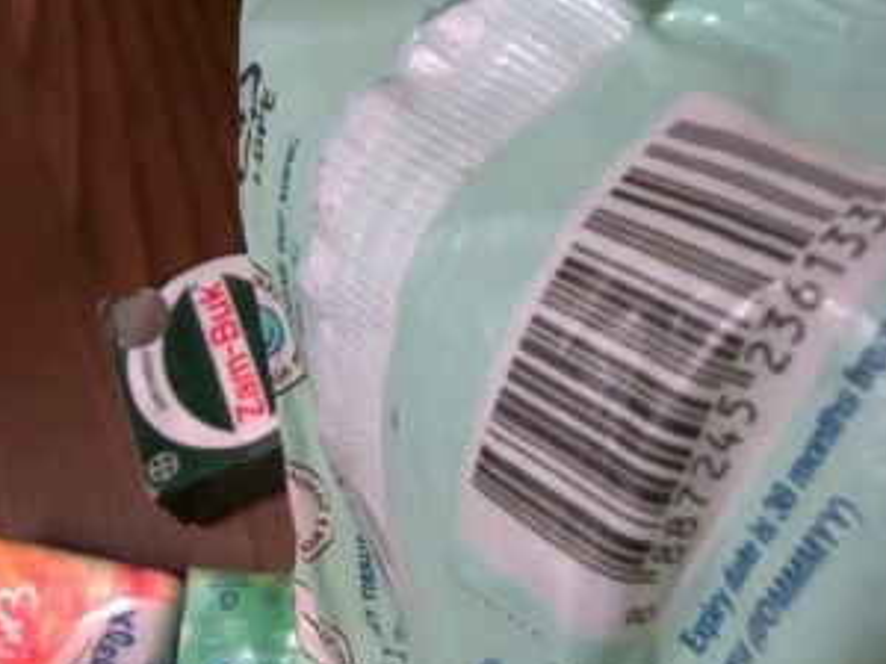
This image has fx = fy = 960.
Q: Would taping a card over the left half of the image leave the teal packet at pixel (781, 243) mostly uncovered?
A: yes
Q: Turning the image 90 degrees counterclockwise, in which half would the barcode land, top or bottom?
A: top
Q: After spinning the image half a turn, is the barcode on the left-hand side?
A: yes
